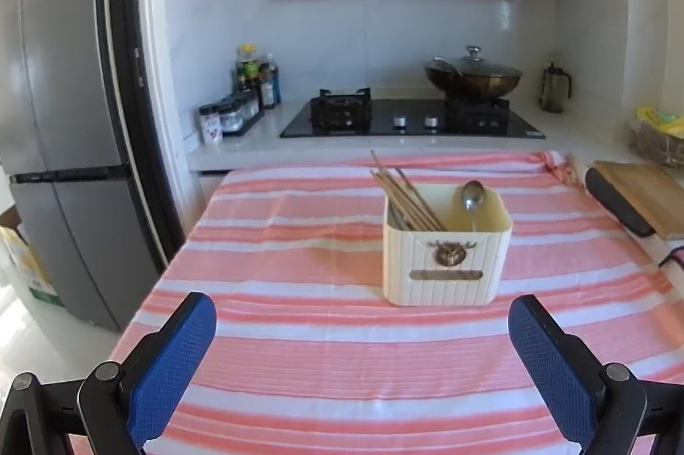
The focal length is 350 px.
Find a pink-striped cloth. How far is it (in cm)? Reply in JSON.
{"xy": [339, 421], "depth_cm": 31.0}
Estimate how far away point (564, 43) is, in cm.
109.6
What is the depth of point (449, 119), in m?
1.029
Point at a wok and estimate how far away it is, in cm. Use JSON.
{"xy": [468, 78], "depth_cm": 91.6}
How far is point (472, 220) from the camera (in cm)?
49.7
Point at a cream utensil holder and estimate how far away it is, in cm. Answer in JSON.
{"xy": [455, 265], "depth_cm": 41.8}
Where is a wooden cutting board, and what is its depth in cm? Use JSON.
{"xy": [654, 198], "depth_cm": 52.9}
